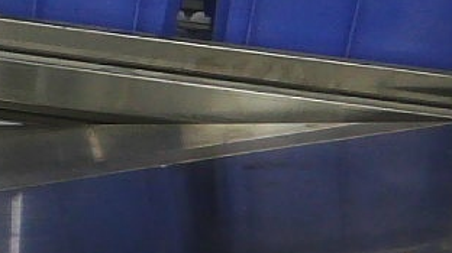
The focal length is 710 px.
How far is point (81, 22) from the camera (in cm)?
70.9
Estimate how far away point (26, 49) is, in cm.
68.3
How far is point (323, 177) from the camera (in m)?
0.764
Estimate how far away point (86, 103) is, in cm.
65.9
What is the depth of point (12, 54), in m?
0.678
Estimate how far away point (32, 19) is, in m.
0.709
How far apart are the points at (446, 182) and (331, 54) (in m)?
0.188
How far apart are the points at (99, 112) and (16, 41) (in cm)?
11.0
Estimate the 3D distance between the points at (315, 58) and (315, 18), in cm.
4.0
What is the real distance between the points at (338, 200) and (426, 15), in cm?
20.4
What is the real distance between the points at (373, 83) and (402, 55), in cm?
5.7
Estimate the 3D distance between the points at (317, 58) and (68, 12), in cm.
25.1
